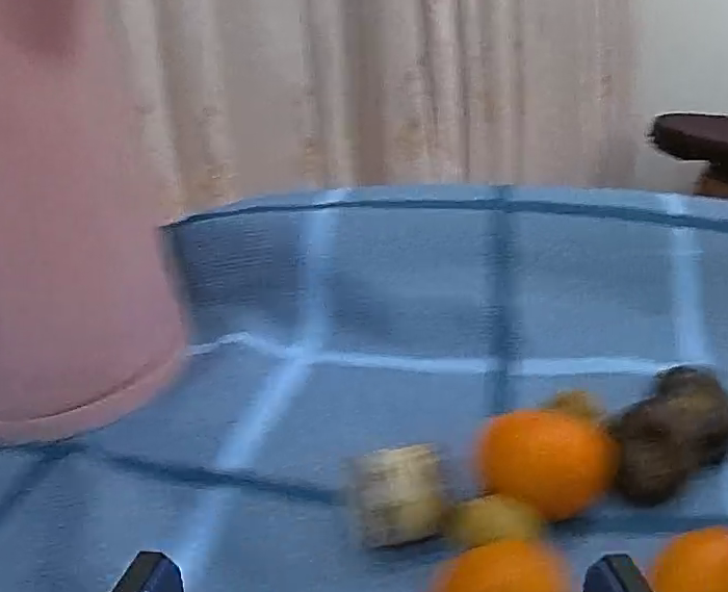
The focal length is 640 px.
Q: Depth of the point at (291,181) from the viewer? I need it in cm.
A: 124.8 cm
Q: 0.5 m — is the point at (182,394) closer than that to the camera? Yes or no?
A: yes
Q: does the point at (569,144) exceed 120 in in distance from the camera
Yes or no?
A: no
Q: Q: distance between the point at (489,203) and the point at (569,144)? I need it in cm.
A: 189.2 cm
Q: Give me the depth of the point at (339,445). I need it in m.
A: 0.264 m
